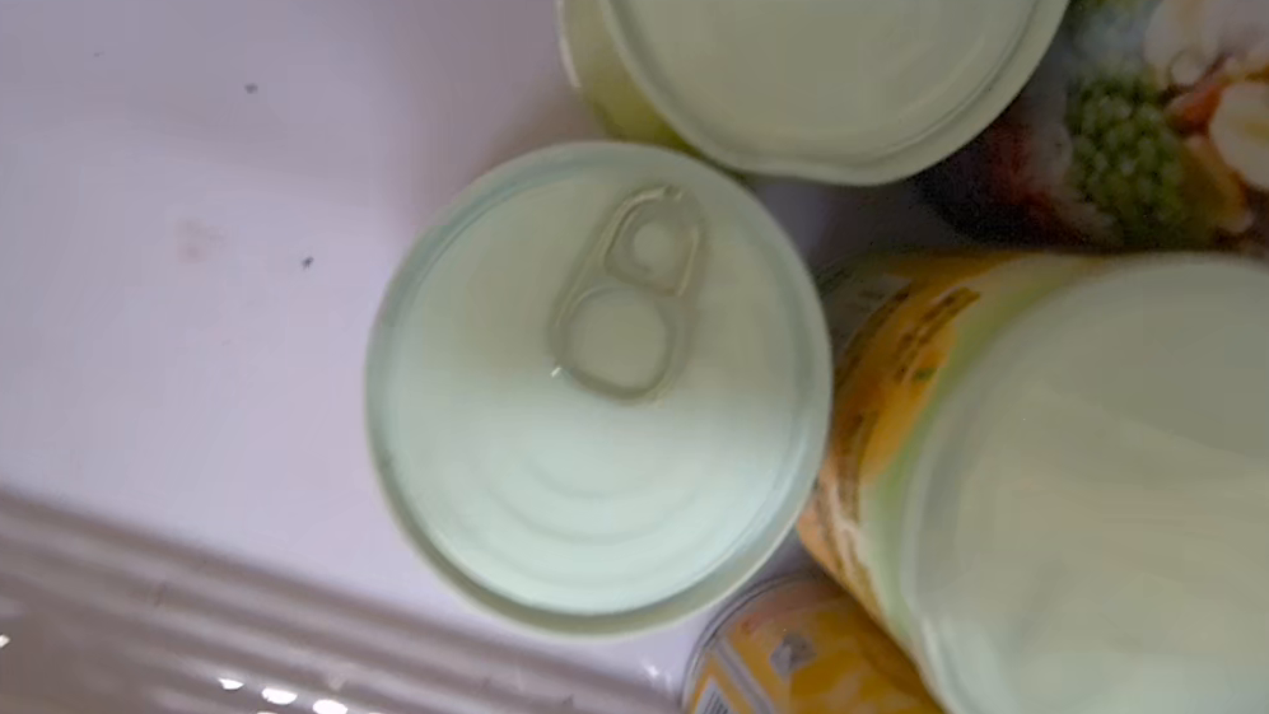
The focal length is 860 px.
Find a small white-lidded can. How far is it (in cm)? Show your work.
Position in the image: (597, 365)
Edge pixels: (598, 143), (598, 635)
Apparent span = 635 - 143 = 492 px
Real span ≈ 7.5 cm
Distance = focal length · real span / apparent span = 860 · 7.5 / 492 = 13.1 cm
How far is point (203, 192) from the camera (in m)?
0.188
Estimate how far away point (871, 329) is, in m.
0.155
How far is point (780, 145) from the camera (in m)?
0.135
